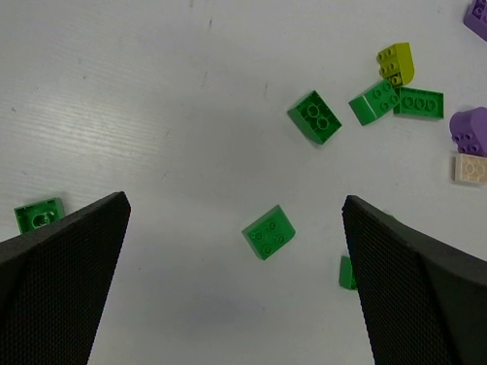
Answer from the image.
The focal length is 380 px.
> In a 1x2 grid whose cells are indexed by decreasing x, which cell contains the purple rounded brick at (477, 135), column 0 or column 1?
column 0
> Moving your eyes downward from the top of the picture, which do you hit first: the partly hidden green brick at (268, 234) or the purple rounded brick at (477, 135)?
the purple rounded brick
> If this photo were mirrored by mistake, on which side of the partly hidden green brick at (268, 234) would the purple rounded brick at (477, 135) appear, right or left?
left
